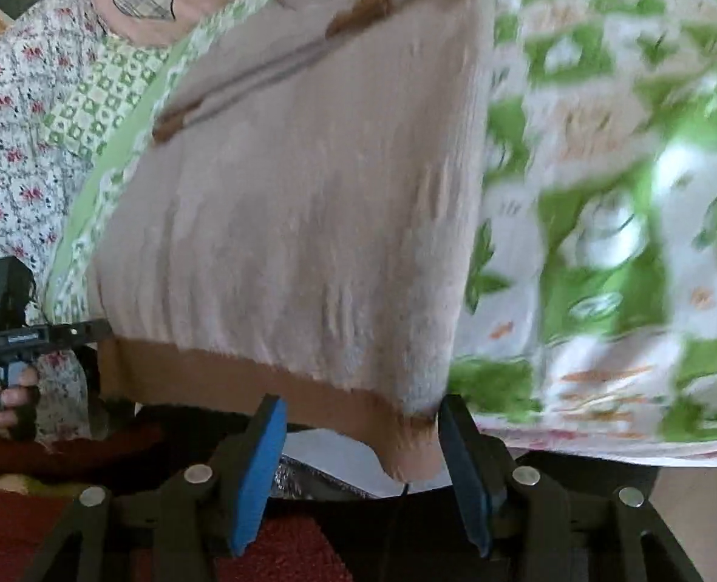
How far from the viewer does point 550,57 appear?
0.114 m

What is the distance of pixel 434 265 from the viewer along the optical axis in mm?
117

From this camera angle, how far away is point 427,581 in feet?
0.596

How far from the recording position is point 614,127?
0.090 meters

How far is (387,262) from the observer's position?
13.3cm

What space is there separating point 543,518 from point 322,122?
21.2 centimetres

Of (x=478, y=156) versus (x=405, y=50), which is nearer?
(x=478, y=156)

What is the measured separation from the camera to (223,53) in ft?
1.469

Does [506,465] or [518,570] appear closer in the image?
[518,570]

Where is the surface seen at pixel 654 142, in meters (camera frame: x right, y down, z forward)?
(0.087, -0.045, 0.079)

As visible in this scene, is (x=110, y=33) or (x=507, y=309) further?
(x=110, y=33)

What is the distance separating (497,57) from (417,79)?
4.2 cm

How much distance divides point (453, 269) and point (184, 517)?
0.099 m

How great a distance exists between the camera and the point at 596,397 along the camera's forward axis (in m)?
0.091

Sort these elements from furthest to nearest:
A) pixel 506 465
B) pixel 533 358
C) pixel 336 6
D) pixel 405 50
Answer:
pixel 336 6 → pixel 405 50 → pixel 533 358 → pixel 506 465

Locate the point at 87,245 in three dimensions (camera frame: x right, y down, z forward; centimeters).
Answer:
(-41.5, -7.5, 46.3)

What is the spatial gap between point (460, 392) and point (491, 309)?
0.030 metres

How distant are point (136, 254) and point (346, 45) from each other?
25.0cm

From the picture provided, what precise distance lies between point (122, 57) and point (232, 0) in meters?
0.339

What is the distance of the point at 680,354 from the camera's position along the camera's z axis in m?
0.073

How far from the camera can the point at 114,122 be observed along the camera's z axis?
0.699 meters

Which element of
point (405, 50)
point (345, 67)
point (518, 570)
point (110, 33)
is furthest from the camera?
point (110, 33)

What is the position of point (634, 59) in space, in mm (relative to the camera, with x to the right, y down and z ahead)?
(100, -87, 89)
